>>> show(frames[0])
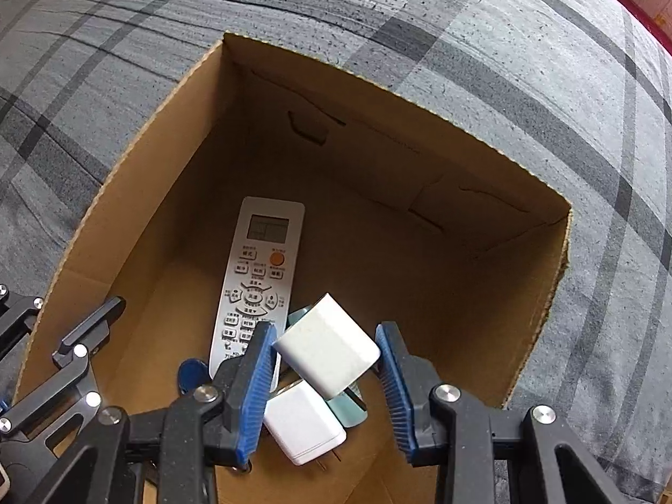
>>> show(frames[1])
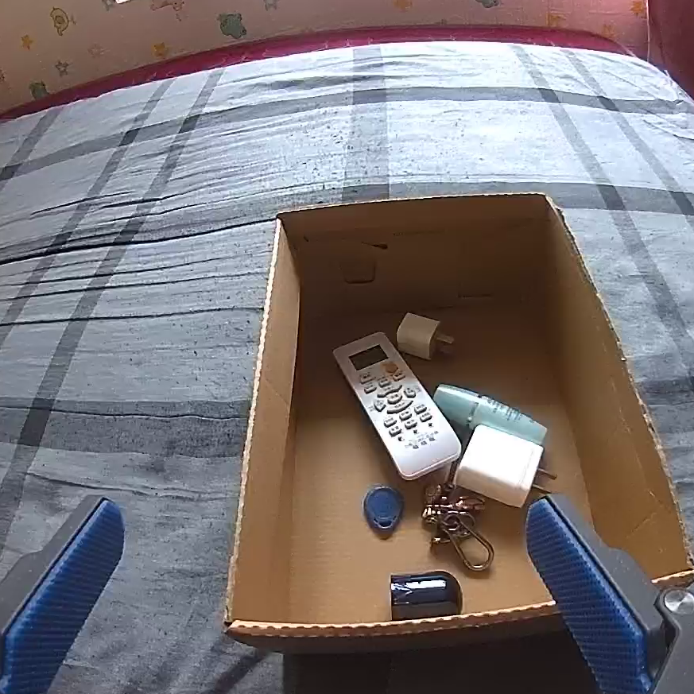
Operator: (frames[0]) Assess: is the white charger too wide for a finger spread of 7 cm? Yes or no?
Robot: no
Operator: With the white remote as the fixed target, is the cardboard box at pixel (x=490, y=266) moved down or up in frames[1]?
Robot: down
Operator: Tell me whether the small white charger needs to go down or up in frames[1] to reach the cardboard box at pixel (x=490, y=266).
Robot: up
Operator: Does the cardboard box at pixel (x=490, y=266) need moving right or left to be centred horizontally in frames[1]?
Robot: left
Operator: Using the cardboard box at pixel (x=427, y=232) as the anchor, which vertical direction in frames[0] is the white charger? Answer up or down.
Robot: down
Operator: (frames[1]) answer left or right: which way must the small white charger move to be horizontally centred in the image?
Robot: left
